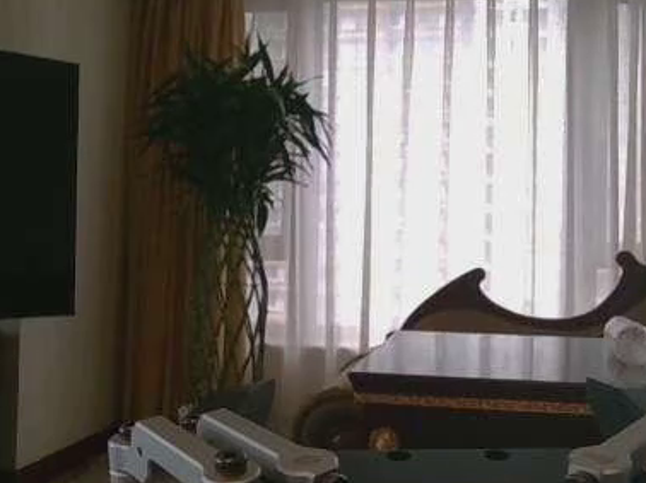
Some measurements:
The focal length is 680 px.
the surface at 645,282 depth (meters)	2.365
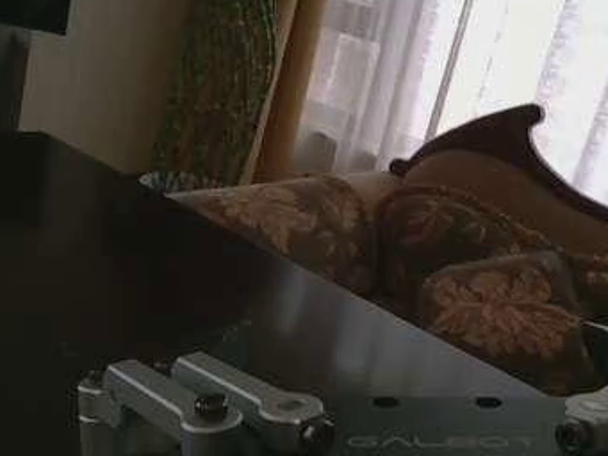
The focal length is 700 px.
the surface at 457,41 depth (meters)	2.365
